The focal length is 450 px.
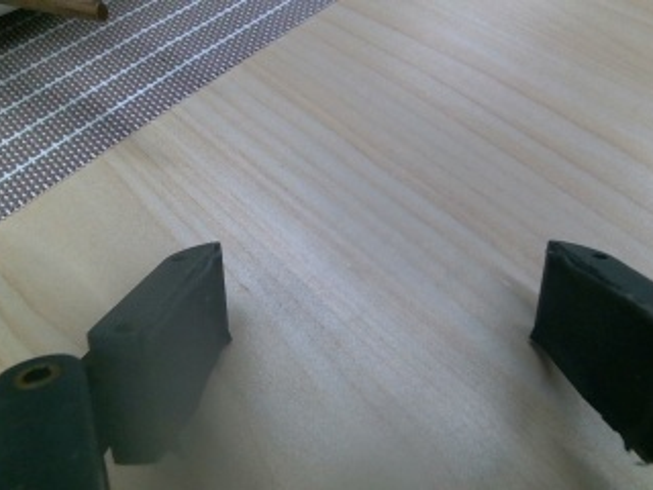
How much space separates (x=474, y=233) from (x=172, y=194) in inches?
3.27

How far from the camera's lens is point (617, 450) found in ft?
0.292

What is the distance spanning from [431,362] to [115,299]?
77mm

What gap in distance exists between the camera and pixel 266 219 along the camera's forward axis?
0.393ft

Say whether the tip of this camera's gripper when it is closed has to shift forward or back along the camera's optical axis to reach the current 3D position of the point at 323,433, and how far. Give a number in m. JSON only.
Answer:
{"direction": "back", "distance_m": 0.019}

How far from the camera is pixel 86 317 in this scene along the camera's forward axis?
0.355 ft

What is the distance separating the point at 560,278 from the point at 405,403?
41mm

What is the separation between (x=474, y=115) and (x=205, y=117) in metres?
0.084

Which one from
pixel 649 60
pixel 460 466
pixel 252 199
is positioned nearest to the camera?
pixel 460 466

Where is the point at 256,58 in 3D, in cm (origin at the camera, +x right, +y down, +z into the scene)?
(-2.4, -6.4, 15.2)

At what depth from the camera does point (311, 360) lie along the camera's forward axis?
101mm

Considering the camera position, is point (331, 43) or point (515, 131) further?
point (331, 43)

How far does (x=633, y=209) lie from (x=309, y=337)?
0.094m

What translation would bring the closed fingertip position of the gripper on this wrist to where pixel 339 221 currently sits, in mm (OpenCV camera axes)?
(-10, -12, 7)

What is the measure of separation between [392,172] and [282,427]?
0.239ft

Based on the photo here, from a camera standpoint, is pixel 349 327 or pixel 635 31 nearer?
pixel 349 327

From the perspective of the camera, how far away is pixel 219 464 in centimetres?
9.1

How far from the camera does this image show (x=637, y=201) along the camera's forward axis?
118 mm

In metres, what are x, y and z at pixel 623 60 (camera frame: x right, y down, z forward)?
(0.101, -0.063, 0.146)

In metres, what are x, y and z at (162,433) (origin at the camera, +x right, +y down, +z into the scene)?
(-0.023, 0.027, 0.064)

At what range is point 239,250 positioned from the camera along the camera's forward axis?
116mm

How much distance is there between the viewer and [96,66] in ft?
0.499

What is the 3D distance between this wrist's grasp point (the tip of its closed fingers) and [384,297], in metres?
0.008

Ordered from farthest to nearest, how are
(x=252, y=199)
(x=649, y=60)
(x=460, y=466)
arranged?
(x=649, y=60) → (x=252, y=199) → (x=460, y=466)

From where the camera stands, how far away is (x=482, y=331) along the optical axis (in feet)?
0.336

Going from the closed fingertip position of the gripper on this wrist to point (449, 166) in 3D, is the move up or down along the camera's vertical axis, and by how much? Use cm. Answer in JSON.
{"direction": "up", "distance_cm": 2.9}

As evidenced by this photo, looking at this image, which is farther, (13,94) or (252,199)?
(13,94)
